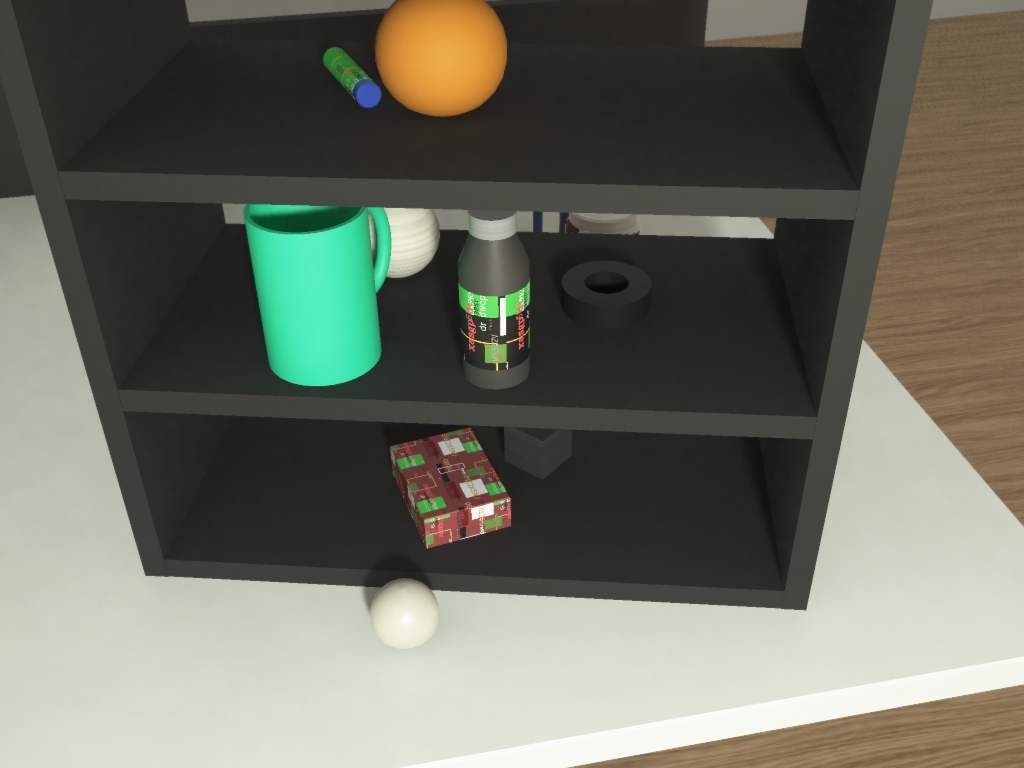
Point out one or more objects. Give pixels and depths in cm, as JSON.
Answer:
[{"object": "bottle", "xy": [494, 301], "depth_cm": 66.8}, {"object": "marker", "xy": [352, 77], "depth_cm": 70.0}]

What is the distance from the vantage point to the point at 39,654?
29.57 inches

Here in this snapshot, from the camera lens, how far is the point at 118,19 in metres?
0.69

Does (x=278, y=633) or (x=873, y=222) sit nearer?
(x=873, y=222)

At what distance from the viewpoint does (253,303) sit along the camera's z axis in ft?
2.62

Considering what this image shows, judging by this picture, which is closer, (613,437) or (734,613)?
(734,613)

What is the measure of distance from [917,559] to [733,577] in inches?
5.94

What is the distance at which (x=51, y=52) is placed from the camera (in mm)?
610

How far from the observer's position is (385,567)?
31.15 inches

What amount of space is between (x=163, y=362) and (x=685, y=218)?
723 millimetres

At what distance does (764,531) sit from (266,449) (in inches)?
16.09

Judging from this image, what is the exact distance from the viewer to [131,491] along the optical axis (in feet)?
2.50

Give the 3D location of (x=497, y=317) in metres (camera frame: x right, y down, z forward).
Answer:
(-0.009, -0.041, 0.675)

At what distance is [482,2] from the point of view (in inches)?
25.64

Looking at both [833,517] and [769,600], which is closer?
[769,600]

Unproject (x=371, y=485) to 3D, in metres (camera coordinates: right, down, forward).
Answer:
(-0.112, 0.081, 0.866)

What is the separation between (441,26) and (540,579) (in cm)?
38.4

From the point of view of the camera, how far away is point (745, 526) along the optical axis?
0.82 metres
